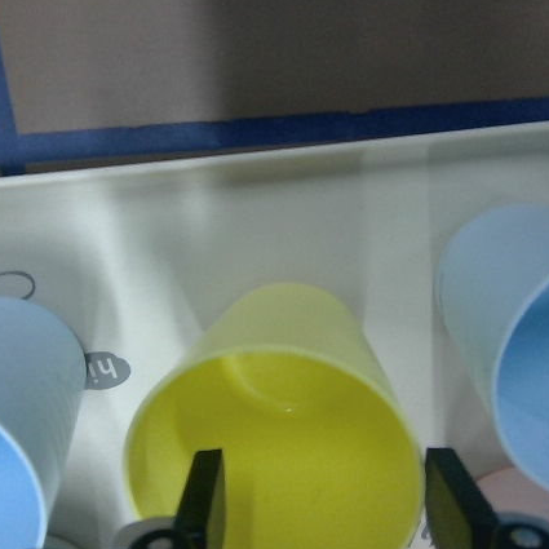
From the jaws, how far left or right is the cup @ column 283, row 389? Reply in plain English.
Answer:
Best guess: 1.1 centimetres to the left.
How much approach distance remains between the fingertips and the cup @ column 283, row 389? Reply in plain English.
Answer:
Something like 6.5 centimetres.
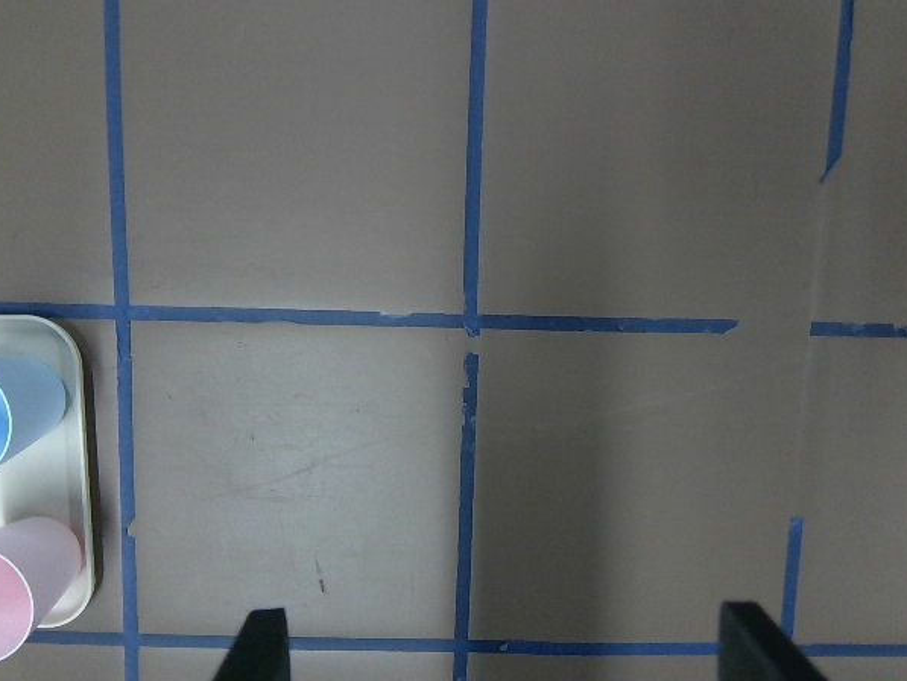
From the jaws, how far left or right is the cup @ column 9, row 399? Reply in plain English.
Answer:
Best guess: 26.7 centimetres to the left.
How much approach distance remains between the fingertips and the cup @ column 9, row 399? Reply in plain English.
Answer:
Something like 24.9 centimetres.
